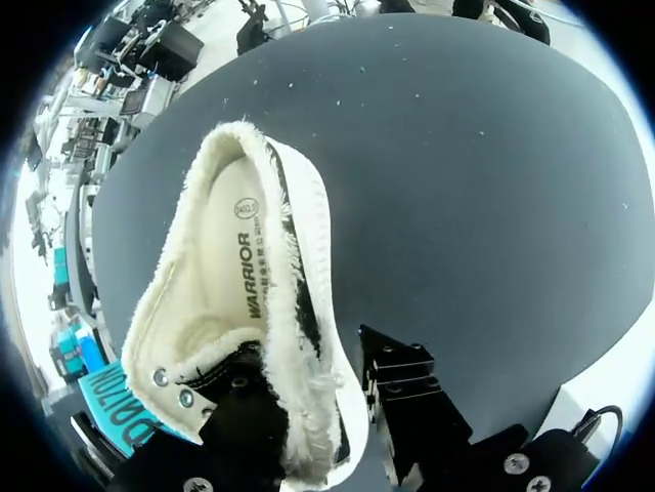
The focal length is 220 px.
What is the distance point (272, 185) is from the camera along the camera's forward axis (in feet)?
0.249

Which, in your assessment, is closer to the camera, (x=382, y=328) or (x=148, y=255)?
(x=382, y=328)

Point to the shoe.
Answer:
[246, 297]

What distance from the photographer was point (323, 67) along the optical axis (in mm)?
118

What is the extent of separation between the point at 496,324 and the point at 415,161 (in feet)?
0.381

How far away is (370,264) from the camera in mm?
123

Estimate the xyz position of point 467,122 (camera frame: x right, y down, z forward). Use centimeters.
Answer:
(8.5, -8.3, 10.0)

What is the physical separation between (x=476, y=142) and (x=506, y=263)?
0.254 feet

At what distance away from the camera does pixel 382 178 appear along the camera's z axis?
11.7 centimetres

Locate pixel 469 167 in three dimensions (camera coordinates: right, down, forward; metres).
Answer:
(0.081, -0.051, 0.104)

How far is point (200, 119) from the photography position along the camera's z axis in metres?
0.147

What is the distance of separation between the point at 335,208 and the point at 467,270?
0.087 metres

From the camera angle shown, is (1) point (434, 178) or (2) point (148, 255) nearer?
(1) point (434, 178)

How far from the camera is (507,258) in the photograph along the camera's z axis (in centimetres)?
10.2

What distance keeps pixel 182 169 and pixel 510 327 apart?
29.3 cm

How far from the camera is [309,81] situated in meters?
0.121

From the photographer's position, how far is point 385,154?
116 mm
